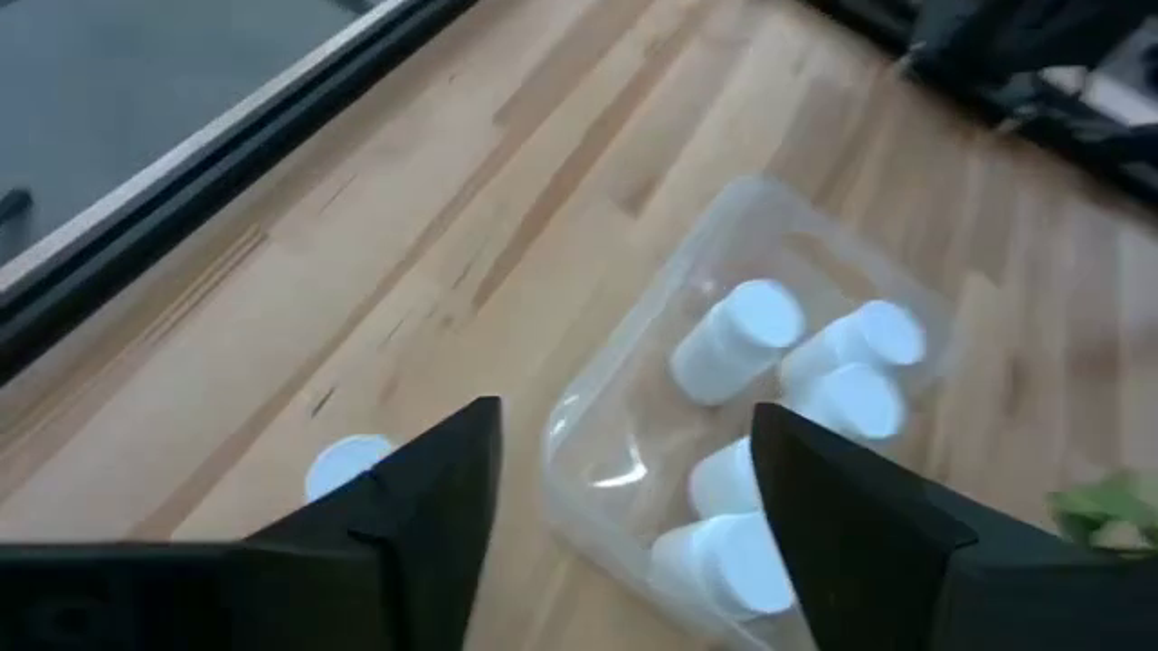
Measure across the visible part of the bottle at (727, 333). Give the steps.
True size ≈ 3.7 cm
Edge pixels: (708, 314), (764, 370)
Apparent size = √((764 - 708)² + (370 - 314)²) = 79 px
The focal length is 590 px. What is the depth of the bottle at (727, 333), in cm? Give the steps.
Distance = focal length × true size / apparent size = 590 × 3.7 / 79 = 27.6 cm
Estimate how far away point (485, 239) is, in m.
0.336
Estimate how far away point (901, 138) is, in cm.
48.6
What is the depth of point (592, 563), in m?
0.272
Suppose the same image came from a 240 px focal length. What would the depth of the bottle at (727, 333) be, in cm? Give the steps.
Distance = focal length × true size / apparent size = 240 × 3.7 / 79 = 11.2 cm
